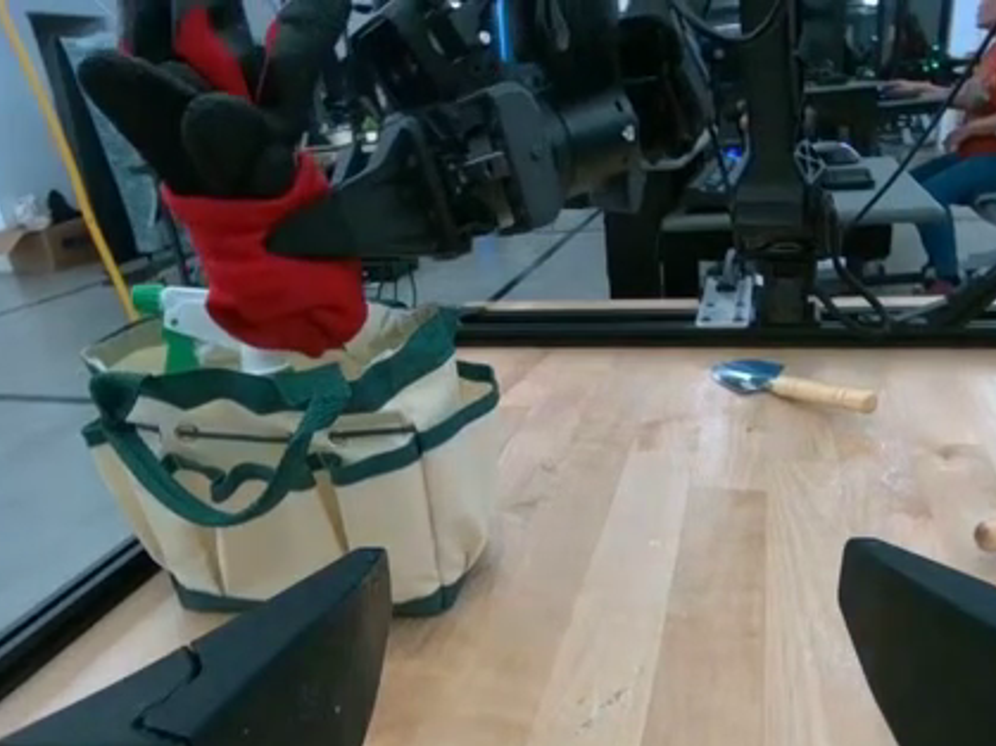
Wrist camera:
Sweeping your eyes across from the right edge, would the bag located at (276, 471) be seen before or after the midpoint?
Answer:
after
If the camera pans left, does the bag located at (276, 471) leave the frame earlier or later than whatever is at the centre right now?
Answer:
later
